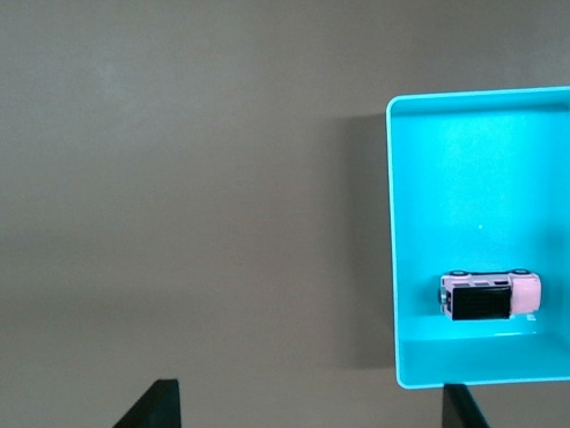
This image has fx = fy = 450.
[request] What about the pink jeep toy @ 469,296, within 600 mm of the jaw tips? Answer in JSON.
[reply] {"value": true}
